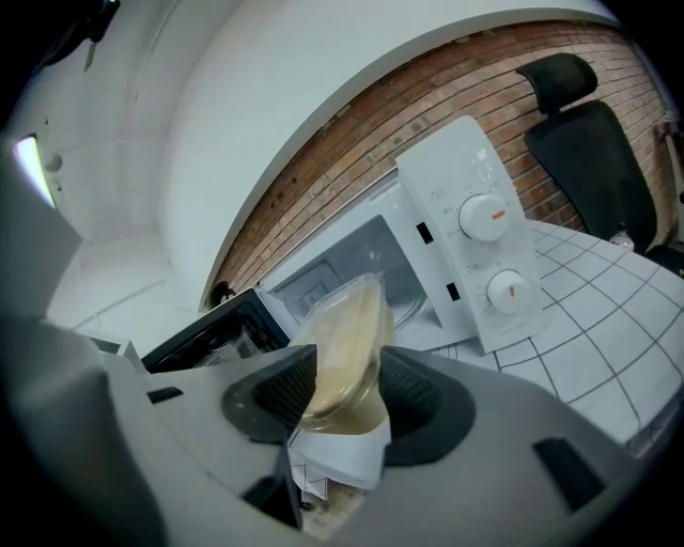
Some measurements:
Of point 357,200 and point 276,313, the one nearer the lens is point 357,200.
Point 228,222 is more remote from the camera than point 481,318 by 65.9 cm.
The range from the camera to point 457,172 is 10.4 cm.
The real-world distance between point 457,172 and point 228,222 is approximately 105.4 cm.
